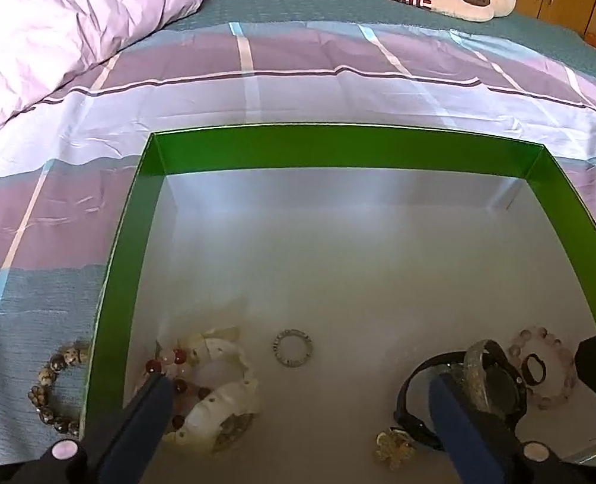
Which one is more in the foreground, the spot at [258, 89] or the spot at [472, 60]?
Going with the spot at [258, 89].
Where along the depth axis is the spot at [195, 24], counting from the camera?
22.2 inches or so.
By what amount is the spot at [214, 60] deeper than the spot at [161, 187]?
It's 8.6 inches deeper.
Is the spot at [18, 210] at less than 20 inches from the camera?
yes
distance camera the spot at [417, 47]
19.4 inches, roughly.
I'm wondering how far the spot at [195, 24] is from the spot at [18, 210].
approx 18.8 inches
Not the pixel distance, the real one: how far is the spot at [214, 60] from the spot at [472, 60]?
My estimate is 15.9 inches.
